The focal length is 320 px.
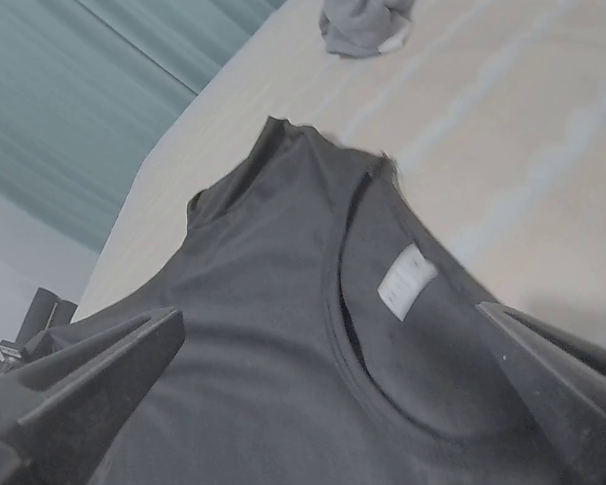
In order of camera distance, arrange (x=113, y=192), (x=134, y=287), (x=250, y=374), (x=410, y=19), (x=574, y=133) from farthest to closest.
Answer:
1. (x=113, y=192)
2. (x=134, y=287)
3. (x=410, y=19)
4. (x=250, y=374)
5. (x=574, y=133)

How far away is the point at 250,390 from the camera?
0.210 metres

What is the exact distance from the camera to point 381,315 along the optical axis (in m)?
0.165

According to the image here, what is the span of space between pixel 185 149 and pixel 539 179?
0.763m

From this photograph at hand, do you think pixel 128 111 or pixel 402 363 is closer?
pixel 402 363

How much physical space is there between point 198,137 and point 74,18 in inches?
47.69

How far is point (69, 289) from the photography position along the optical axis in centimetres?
207.6

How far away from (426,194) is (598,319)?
4.30 inches

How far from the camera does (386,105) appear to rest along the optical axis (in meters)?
0.235

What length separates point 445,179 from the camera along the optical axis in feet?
0.554

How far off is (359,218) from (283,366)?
103 mm

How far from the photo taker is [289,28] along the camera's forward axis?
0.625 meters

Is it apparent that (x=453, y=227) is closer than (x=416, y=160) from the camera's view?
Yes

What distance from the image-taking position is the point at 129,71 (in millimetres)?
1329

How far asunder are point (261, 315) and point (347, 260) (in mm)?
79

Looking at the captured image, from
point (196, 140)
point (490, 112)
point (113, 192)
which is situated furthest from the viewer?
point (113, 192)

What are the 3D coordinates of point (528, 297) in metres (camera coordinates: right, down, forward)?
(0.091, 0.027, 0.116)

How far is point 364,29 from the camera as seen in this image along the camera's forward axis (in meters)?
0.251

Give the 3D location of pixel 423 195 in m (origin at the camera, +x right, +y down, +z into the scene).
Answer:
(0.070, -0.025, 0.177)

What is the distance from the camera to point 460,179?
0.527 ft

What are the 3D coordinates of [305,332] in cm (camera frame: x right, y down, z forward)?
(0.1, 5.5, 19.8)

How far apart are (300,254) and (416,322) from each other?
0.103 metres

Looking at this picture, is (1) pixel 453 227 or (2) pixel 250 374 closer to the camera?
(1) pixel 453 227
